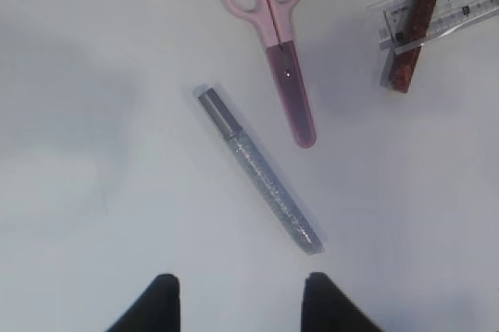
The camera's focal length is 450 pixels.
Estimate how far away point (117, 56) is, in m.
0.280
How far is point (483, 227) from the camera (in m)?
0.335
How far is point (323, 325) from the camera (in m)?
0.097
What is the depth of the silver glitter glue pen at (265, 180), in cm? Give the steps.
Real size ≈ 12.9 cm
Edges: (204, 93), (316, 253)
Size in pixels = √((316 − 204)² + (253 − 93)²) = 195 px
Depth = focal length × real size / size in pixels = 450 × 12.9 / 195 = 29.8 cm
